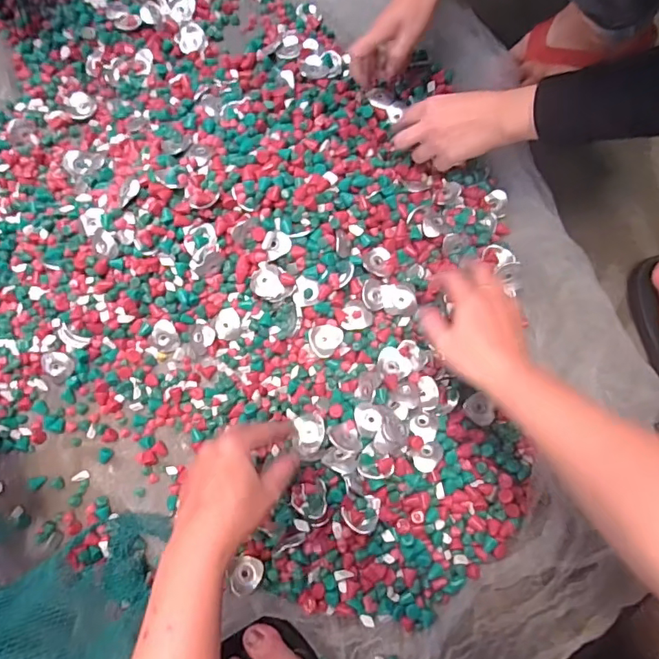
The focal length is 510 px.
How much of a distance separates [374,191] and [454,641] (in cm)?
46.7

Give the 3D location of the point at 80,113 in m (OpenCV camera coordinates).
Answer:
(-0.317, -0.275, 0.646)

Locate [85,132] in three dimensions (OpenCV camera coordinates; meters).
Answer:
(-0.310, -0.250, 0.644)

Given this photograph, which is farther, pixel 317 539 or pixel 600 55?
pixel 600 55

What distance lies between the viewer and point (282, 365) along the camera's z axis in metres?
0.562

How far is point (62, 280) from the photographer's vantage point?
56.1 centimetres

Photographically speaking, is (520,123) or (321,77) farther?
(321,77)

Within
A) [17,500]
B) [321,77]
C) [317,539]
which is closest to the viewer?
[317,539]

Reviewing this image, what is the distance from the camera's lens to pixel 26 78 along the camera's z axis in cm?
65.0

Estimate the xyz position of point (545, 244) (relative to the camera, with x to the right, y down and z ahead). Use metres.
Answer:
(0.244, -0.096, 0.573)

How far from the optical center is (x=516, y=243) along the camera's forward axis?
1.906ft

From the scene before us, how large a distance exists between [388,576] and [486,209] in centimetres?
42.1

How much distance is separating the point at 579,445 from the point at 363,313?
0.885ft

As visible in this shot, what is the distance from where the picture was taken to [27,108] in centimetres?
63.9

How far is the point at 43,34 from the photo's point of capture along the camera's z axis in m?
0.657

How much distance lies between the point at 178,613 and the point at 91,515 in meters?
0.265

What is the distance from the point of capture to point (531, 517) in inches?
19.50

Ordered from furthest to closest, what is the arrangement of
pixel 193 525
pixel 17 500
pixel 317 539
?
pixel 17 500 → pixel 317 539 → pixel 193 525

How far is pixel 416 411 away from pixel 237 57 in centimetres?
50.7

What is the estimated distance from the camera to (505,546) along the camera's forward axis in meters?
0.511

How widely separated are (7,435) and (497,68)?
2.276 feet

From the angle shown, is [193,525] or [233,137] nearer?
[193,525]

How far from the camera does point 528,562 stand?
47.7cm
